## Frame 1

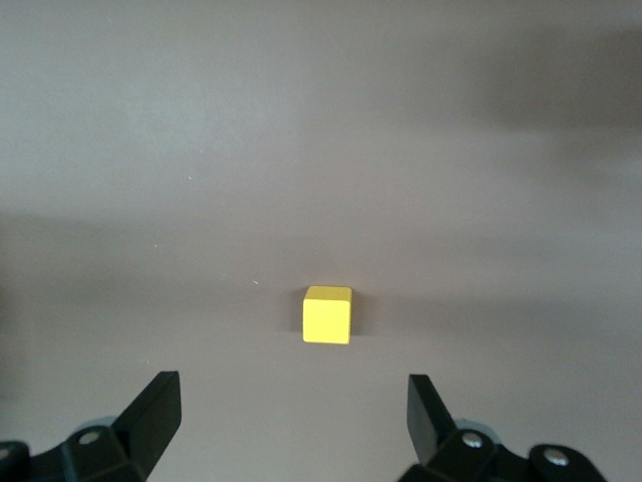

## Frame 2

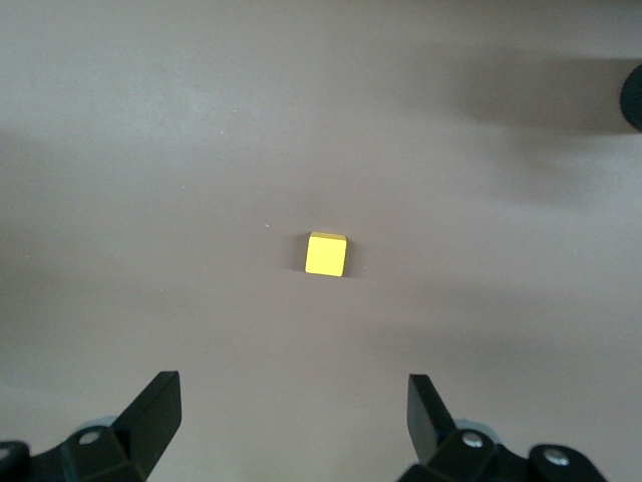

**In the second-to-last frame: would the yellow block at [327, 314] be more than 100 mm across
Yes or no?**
no

